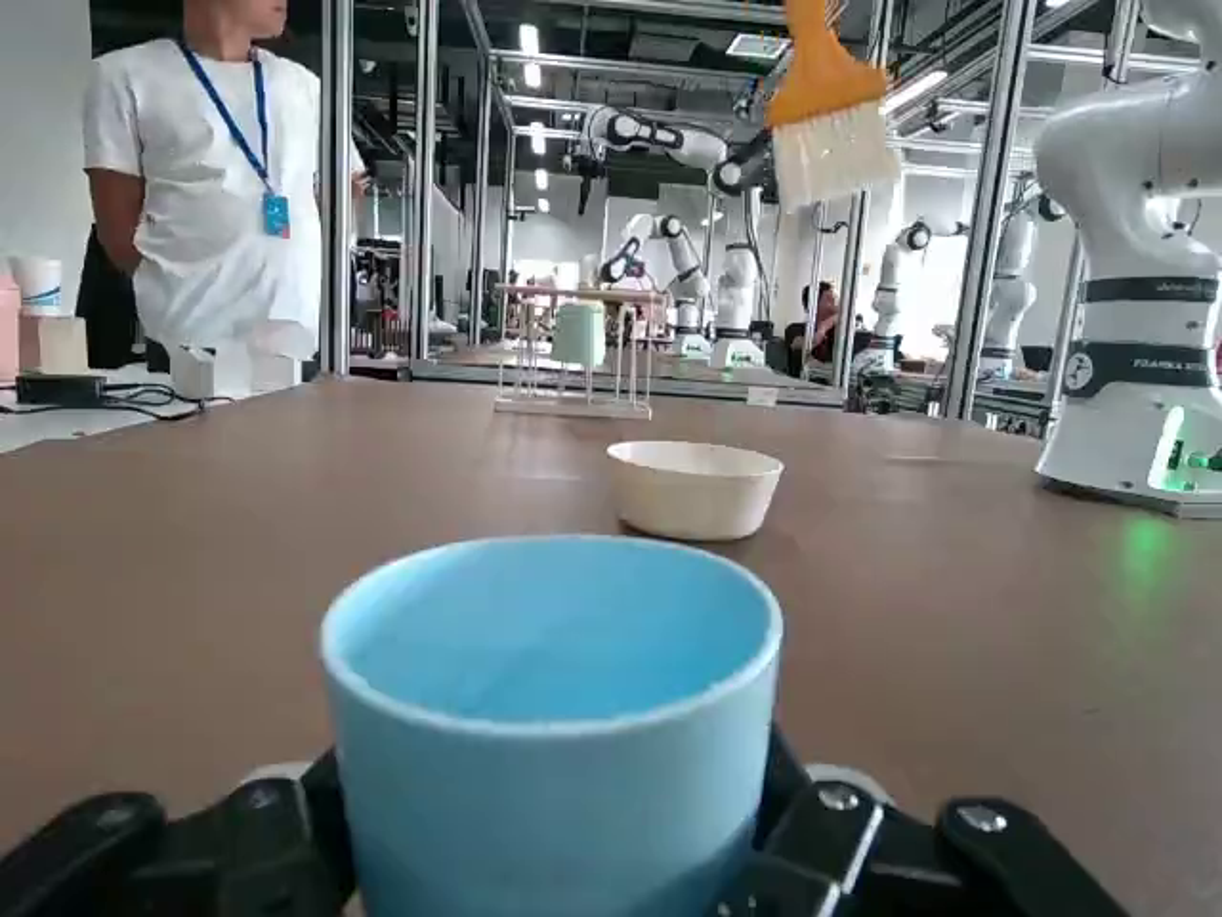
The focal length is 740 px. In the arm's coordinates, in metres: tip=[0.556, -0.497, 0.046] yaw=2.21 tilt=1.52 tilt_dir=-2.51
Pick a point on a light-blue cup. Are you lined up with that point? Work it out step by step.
Light-blue cup: pixel (554, 702)
Where the gripper would land if lowered straight down: (575, 709)
Gap right in the picture ~ -0.004 m
Gap up in the picture ~ -0.006 m
Picture right, in the arm's axes = (cos(yaw), sin(yaw)) = (cos(2.21), sin(2.21)) = (-0.597, 0.803)
Picture up, in the arm's axes = (-sin(yaw), cos(yaw)) = (-0.803, -0.597)
Move = gap right * picture right + gap up * picture up = -0.004 * (-0.597, 0.803) + (-0.006) * (-0.803, -0.597) = (0.007, 0.000) m
New position = tip + move = (0.556, -0.497) + (0.007, 0.000) = (0.563, -0.497) m
Length of the move = sqrt(0.007**2 + 0.000**2) = 0.007 m
Lined up (within 0.02 m)? 0.007 < 0.02, so yes
